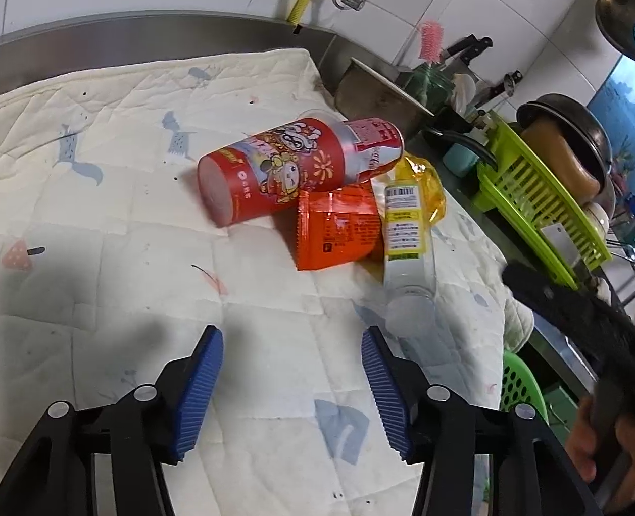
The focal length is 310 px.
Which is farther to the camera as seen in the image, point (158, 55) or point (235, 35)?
point (235, 35)

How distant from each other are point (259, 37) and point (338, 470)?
511mm

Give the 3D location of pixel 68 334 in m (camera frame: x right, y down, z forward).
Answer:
(-0.139, 0.045, 0.130)

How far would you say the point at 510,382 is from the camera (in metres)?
0.473

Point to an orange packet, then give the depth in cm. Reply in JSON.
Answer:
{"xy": [336, 230], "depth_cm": 25.0}

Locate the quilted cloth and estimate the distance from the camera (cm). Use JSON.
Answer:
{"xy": [53, 210], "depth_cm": 16.3}

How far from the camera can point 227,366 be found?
173mm

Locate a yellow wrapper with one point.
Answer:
(429,185)

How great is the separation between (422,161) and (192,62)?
298mm

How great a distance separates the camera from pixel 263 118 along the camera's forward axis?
375mm

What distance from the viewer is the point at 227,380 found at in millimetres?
167

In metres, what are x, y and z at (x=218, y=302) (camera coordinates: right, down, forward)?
(-0.065, 0.029, 0.196)

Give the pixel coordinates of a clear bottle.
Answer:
(406, 240)

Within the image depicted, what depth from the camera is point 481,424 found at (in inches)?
2.68

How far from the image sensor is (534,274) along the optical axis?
164mm

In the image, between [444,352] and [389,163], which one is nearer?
[444,352]

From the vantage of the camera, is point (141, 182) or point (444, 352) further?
point (444, 352)

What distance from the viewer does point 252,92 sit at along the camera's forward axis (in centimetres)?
40.5

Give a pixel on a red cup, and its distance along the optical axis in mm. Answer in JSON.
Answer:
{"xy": [270, 174], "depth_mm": 214}

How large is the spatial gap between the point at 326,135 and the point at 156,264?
0.165 meters

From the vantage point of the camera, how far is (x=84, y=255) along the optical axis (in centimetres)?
16.1

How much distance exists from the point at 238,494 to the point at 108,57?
1.143 feet
